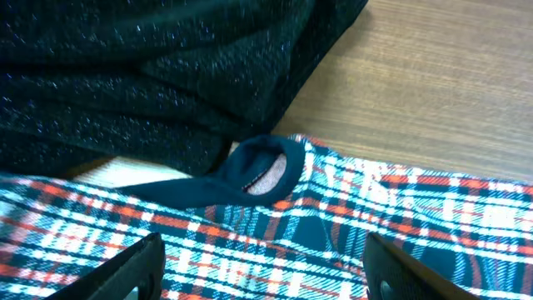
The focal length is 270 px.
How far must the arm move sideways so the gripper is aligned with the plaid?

right: 9 mm

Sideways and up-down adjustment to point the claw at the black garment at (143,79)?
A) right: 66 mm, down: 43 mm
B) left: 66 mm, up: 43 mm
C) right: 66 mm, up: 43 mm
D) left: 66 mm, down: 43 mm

B

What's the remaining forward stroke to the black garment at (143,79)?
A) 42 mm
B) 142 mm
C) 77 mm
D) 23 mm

C

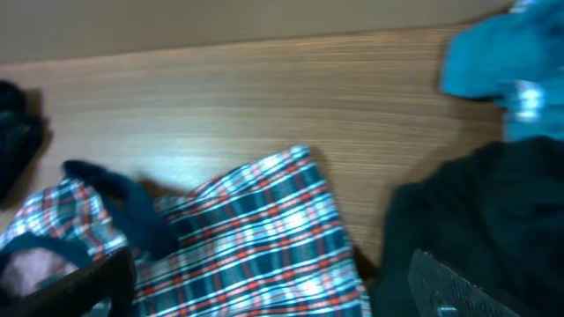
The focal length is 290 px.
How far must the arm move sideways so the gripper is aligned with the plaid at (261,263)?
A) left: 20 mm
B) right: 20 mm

A

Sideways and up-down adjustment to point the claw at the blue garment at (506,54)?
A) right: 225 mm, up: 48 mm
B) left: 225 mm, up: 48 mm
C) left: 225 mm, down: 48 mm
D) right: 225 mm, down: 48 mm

A

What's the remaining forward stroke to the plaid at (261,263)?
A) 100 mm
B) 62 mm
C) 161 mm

C

